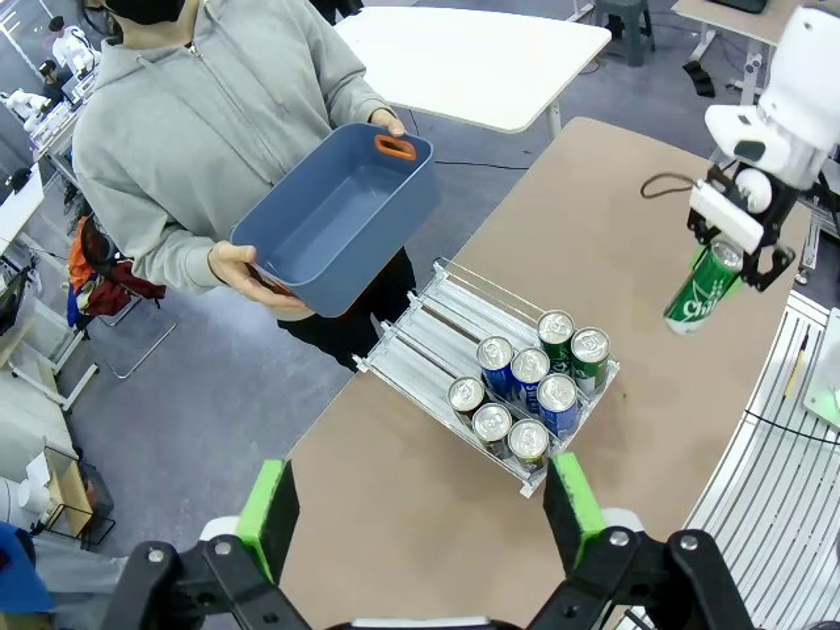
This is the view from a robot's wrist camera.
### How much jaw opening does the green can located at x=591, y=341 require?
approx. 4.8 cm

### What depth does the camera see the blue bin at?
approx. 75.7 cm

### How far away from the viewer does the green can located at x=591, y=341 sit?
approx. 59.5 cm

